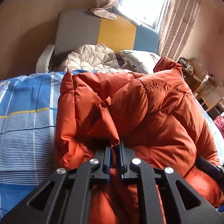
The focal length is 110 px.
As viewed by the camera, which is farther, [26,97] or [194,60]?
[194,60]

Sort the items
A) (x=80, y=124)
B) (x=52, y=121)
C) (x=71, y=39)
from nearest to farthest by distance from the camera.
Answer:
(x=80, y=124) < (x=52, y=121) < (x=71, y=39)

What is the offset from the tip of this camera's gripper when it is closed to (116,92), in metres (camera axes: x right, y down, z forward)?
(0.005, -0.062, 0.003)

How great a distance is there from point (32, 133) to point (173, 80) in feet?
0.863

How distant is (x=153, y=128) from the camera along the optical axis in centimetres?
12.1

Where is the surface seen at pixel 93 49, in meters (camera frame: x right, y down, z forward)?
(-0.132, -0.459, 0.668)

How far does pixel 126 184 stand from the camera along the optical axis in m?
0.067

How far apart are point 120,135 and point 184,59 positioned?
224.5 centimetres

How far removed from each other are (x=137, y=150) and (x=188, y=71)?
1844 mm

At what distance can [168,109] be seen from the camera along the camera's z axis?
0.127 meters

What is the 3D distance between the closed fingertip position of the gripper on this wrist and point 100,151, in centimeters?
3.6

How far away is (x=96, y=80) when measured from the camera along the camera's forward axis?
0.144 meters

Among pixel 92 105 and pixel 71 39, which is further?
pixel 71 39

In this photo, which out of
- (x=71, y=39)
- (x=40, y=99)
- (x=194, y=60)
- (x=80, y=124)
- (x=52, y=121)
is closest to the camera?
(x=80, y=124)

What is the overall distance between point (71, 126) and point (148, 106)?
0.093m

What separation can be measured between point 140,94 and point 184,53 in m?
2.214

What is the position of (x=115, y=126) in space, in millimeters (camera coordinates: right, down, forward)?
(5, 17, 124)

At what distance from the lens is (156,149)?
0.360 ft

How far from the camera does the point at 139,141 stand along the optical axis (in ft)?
0.401

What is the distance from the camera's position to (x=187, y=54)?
1.483 m

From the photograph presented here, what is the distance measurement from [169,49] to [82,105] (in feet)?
5.238

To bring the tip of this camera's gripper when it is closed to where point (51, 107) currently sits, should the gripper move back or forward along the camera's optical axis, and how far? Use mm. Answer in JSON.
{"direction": "forward", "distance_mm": 77}

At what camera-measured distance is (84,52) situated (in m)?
0.630

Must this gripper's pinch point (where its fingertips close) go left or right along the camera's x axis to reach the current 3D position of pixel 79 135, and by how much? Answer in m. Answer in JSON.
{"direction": "left", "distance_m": 0.037}

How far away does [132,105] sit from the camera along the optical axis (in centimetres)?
12.3

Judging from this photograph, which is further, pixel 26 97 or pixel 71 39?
pixel 71 39

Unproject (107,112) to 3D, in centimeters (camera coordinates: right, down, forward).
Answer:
(-0.5, 0.0, 12.0)
